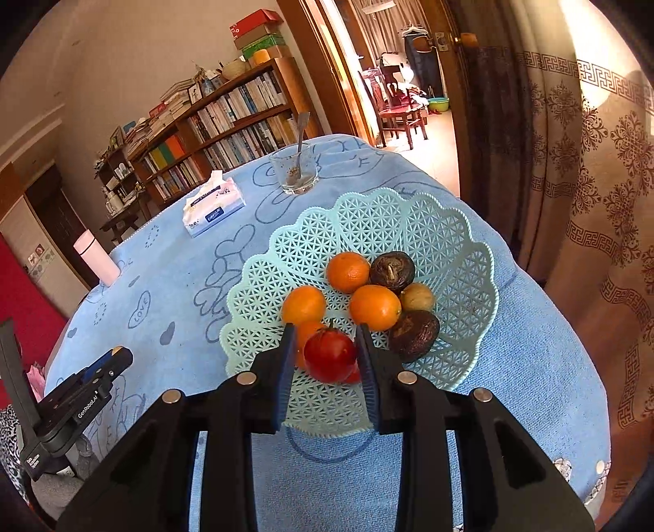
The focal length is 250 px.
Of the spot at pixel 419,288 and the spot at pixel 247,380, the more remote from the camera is the spot at pixel 419,288.
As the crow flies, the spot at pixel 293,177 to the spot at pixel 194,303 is 252 millimeters.
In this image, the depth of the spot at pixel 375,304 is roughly 179 millimeters.
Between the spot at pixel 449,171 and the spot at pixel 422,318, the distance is 2065 millimeters.
